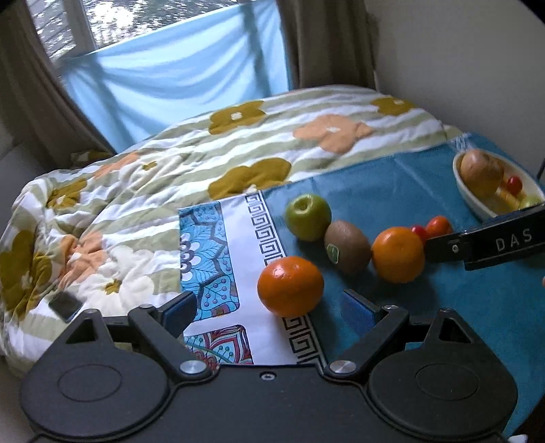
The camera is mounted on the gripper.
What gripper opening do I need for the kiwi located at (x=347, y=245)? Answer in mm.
Looks like 57 mm.
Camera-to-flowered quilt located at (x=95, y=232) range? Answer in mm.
Maybe 740 mm.
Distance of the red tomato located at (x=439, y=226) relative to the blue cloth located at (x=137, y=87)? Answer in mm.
1595 mm or so.
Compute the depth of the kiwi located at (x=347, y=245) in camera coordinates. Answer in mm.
Approximately 242 mm.
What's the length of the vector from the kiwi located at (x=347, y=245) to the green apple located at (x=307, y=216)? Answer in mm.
Approximately 56 mm.
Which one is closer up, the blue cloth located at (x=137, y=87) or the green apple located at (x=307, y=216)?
I'd say the green apple.
